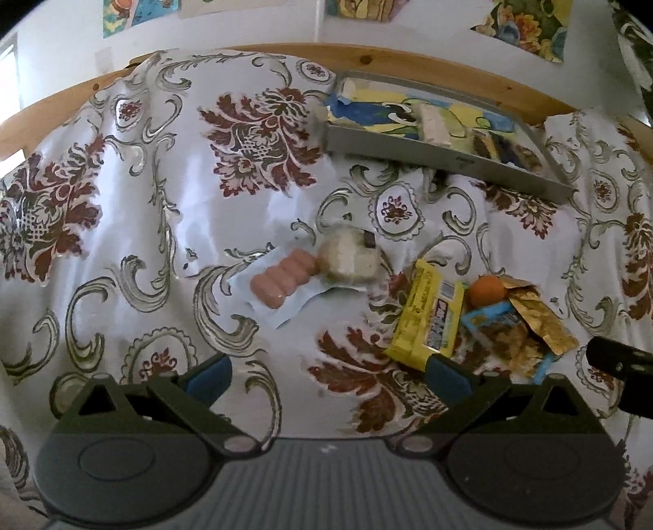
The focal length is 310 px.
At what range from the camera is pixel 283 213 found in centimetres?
30.5

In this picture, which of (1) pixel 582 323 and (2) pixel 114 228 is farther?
(1) pixel 582 323

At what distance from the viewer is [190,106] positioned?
0.283 m

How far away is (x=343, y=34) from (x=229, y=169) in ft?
1.381

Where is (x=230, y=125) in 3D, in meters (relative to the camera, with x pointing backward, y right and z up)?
(-0.300, -0.113, 0.181)

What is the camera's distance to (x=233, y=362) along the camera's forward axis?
0.199m

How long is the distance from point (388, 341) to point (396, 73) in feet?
1.575

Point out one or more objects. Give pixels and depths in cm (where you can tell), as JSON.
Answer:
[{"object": "grey tray", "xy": [449, 159], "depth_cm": 32.0}, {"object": "gold pouch", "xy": [543, 321], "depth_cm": 23.6}, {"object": "yellow bar pack", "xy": [429, 321], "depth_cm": 24.0}, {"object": "clear-wrapped pale block", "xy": [349, 259]}, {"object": "blue cookie pack", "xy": [509, 338], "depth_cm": 22.6}, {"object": "orange fruit", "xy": [485, 290], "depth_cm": 26.0}]

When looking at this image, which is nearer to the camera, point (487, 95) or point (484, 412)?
point (484, 412)

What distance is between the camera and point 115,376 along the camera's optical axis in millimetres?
159

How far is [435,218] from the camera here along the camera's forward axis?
297 mm

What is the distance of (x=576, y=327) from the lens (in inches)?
9.59

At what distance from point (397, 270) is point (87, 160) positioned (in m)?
0.334

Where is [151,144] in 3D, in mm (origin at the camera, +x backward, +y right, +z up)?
(-262, -193, 151)

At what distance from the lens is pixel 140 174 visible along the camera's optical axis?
0.262m

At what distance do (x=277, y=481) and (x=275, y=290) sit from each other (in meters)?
0.204

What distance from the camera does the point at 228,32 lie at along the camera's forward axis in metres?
0.436

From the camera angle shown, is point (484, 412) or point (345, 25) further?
point (345, 25)
